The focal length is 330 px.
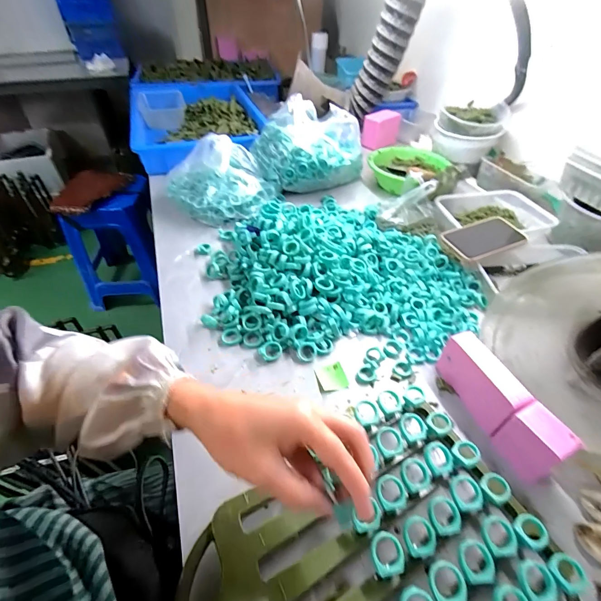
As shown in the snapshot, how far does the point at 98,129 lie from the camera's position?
207.9 centimetres

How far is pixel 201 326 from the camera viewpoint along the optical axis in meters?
0.520

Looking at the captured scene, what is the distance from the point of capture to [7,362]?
0.895ft

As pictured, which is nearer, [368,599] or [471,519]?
[368,599]

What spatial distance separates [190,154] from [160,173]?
5.91 inches

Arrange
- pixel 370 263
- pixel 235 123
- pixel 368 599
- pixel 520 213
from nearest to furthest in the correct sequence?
1. pixel 368 599
2. pixel 370 263
3. pixel 520 213
4. pixel 235 123

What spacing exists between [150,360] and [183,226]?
497mm

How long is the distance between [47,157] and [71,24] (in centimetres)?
83.2

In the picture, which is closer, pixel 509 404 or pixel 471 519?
pixel 471 519

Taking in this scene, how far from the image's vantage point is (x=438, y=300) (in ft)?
1.770

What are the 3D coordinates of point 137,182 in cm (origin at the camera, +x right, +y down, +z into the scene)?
(-69.1, -50.1, 140.7)

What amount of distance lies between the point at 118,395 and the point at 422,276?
0.489 m

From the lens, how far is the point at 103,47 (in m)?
1.956

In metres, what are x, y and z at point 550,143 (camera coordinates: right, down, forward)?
(0.629, -0.395, 0.836)

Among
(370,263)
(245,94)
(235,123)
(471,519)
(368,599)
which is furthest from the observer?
(245,94)

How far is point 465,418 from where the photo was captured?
42.2cm

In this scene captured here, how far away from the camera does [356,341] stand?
20.21 inches

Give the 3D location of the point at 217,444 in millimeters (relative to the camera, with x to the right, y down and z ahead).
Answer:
(-61, 106, 243)

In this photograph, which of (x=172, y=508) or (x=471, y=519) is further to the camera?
(x=172, y=508)

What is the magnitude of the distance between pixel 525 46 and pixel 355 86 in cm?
50.2

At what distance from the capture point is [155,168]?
0.869 m

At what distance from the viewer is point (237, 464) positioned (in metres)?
0.238

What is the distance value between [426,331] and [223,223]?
1.532ft
